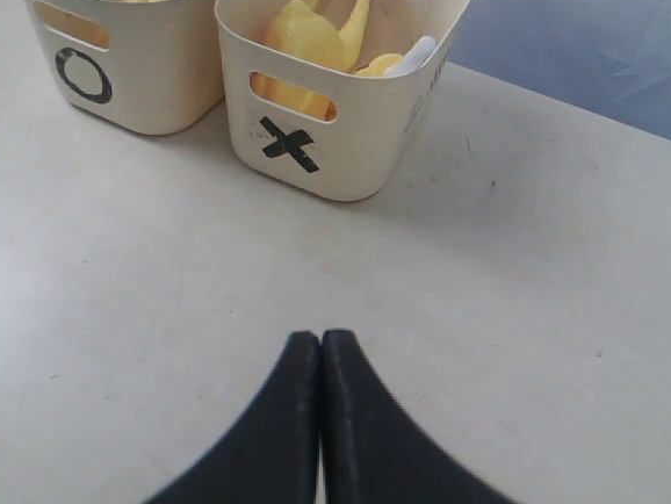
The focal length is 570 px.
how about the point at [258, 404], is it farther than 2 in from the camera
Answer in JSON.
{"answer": true}
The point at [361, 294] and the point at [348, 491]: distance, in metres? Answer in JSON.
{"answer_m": 0.394}
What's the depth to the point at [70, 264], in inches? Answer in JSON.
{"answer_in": 17.6}
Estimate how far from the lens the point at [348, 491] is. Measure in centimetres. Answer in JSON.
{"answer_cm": 6.7}
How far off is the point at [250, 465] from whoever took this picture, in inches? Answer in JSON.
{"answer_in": 2.8}
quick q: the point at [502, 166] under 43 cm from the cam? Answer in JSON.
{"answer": false}
